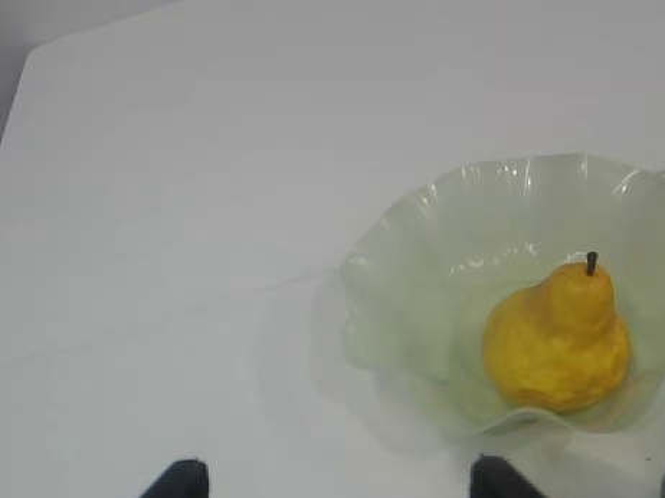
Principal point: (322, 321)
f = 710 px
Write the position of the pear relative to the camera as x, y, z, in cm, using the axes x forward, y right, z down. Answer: 34.9, 11.5, 0.8
